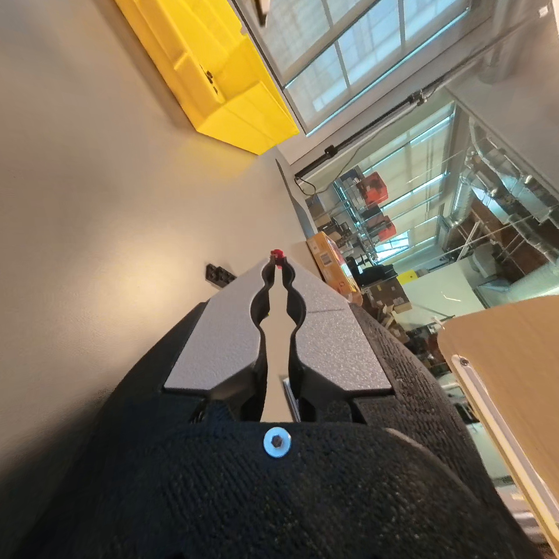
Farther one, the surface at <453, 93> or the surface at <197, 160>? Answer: surface at <453, 93>
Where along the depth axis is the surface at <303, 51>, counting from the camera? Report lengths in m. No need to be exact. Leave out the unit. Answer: 2.5
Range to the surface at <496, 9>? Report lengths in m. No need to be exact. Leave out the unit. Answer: 2.1
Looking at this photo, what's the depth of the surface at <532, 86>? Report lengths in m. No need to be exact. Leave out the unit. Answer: 2.4
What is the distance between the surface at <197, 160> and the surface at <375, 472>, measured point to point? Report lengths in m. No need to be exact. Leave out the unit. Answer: 0.3
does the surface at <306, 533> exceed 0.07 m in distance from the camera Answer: no
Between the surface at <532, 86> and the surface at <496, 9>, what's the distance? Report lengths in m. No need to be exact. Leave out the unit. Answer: 0.8
